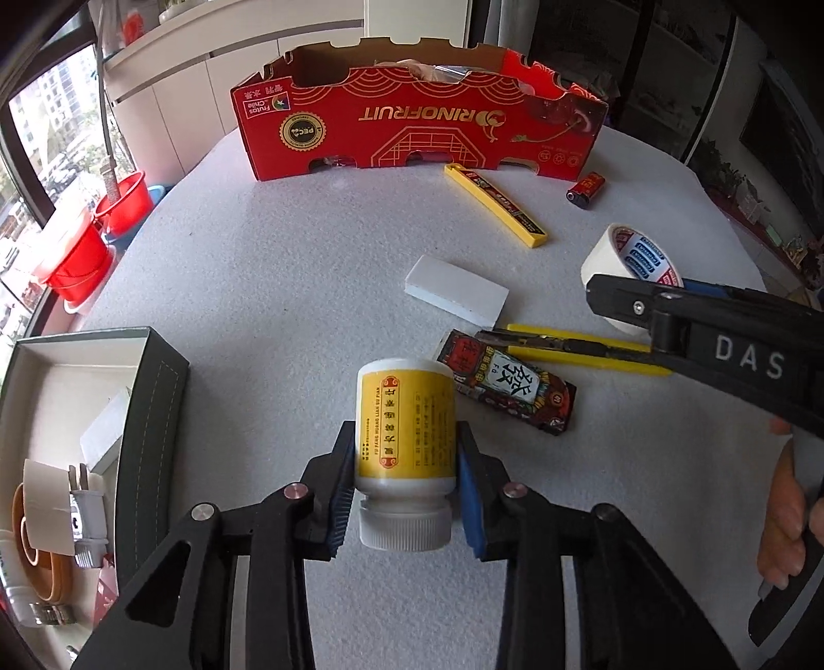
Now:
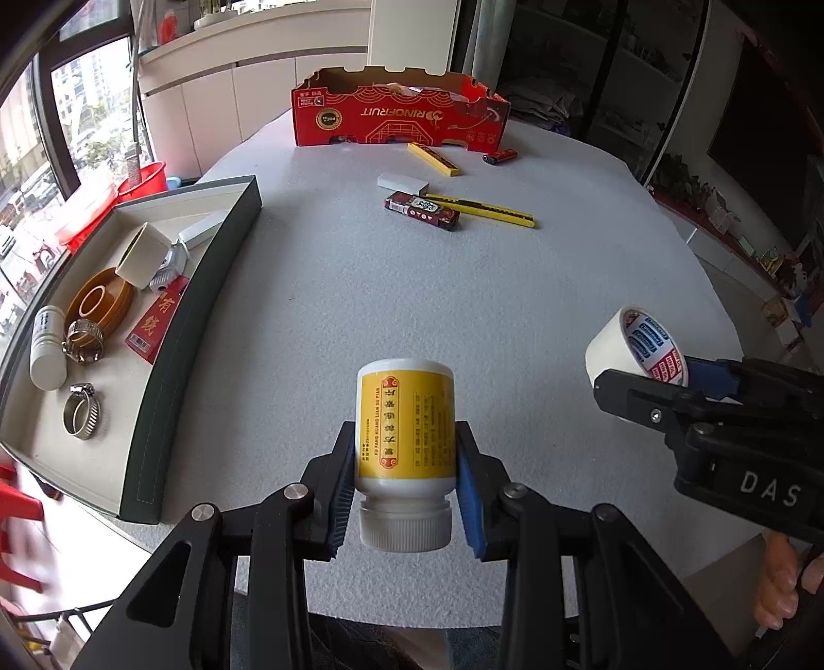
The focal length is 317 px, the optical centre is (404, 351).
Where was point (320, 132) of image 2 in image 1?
[291, 155]
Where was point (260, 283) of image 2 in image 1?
hidden
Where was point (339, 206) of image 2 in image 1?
[333, 372]
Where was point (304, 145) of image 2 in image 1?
[268, 178]
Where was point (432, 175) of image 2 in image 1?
[502, 248]
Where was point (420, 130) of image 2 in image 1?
[465, 143]
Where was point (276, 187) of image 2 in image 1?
[214, 299]
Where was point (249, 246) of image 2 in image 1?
[183, 484]
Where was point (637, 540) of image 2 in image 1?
on the gripper
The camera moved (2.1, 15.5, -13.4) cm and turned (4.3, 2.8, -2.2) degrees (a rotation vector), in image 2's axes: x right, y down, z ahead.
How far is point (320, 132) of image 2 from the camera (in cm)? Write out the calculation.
Match in image 1: (291, 155)
Lens distortion: too large to triangulate
Estimated depth ≈ 34.1 cm
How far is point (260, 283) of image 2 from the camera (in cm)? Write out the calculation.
Match in image 1: hidden, so can't triangulate
Estimated depth ≈ 21.4 cm
